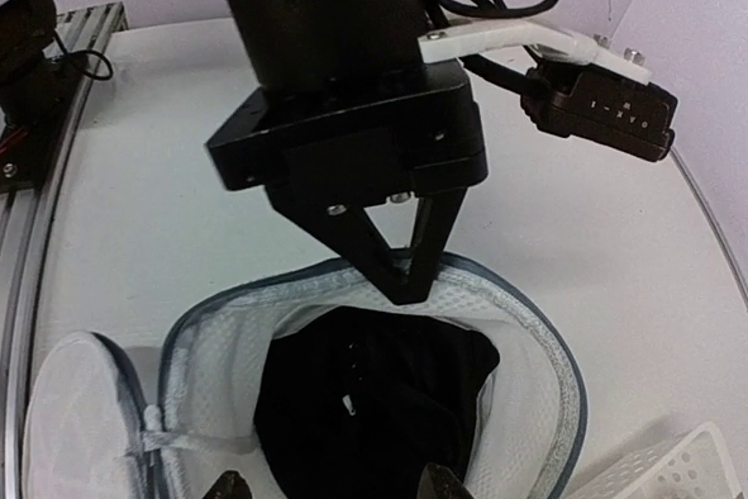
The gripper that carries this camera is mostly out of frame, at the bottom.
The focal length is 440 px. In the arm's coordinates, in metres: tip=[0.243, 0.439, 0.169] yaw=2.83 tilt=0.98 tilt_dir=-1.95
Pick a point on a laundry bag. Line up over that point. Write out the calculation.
Laundry bag: pixel (170, 446)
Where the gripper would land: (310, 494)
Gap right in the picture ≈ -0.062 m
Gap up in the picture ≈ 0.017 m
Picture right, in the arm's axes = (cos(yaw), sin(yaw)) = (cos(2.83), sin(2.83)) = (-0.952, 0.307)
Picture up, in the arm's axes = (-sin(yaw), cos(yaw)) = (-0.307, -0.952)
Move = gap right × picture right + gap up × picture up = -0.062 × (-0.952, 0.307) + 0.017 × (-0.307, -0.952) = (0.054, -0.035) m
New position = tip + move = (0.243, 0.439) + (0.054, -0.035) = (0.297, 0.404) m
Length of the move = √(0.054² + (-0.035)²) = 0.064 m
Lined up before moving (within 0.02 m)? 0.064 ≥ 0.02, so no
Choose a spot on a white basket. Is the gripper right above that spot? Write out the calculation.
White basket: pixel (679, 478)
Where the gripper would land: (310, 494)
Gap right in the picture ≈ 0.298 m
Gap up in the picture ≈ -0.026 m (measured in the arm's xy plane; from this camera angle, the point appears above the landing spot)
Picture right, in the arm's axes = (cos(yaw), sin(yaw)) = (cos(2.83), sin(2.83)) = (-0.952, 0.307)
Picture up, in the arm's axes = (-sin(yaw), cos(yaw)) = (-0.307, -0.952)
Move = gap right × picture right + gap up × picture up = 0.298 × (-0.952, 0.307) + (-0.026) × (-0.307, -0.952) = (-0.276, 0.116) m
New position = tip + move = (0.243, 0.439) + (-0.276, 0.116) = (-0.033, 0.555) m
Length of the move = √((-0.276)² + 0.116²) = 0.299 m
Lined up (within 0.02 m)? 0.299 ≥ 0.02, so no
